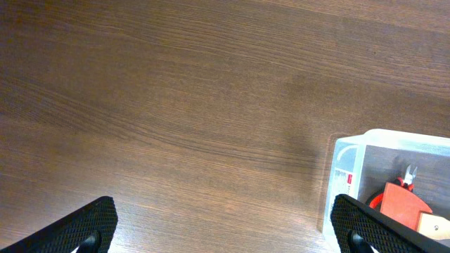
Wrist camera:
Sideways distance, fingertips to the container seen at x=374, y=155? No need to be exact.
right: 24 cm
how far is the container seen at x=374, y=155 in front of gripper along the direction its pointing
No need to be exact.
24 cm
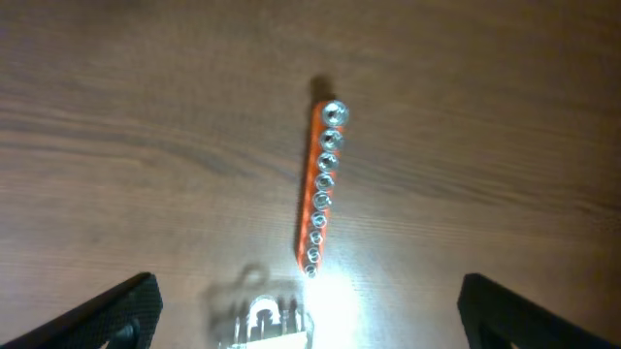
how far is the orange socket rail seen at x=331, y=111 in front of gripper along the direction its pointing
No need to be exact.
13 cm
